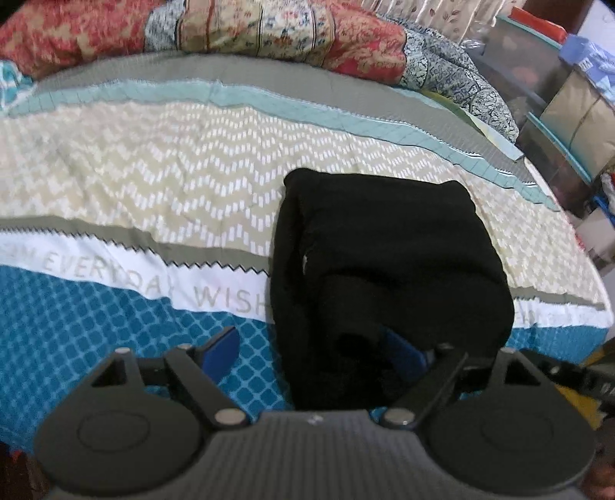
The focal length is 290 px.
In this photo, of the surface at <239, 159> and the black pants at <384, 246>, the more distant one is the surface at <239, 159>.
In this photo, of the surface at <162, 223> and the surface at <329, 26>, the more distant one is the surface at <329, 26>.
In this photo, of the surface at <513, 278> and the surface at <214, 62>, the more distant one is the surface at <214, 62>.
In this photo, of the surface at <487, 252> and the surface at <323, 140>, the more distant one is the surface at <323, 140>.
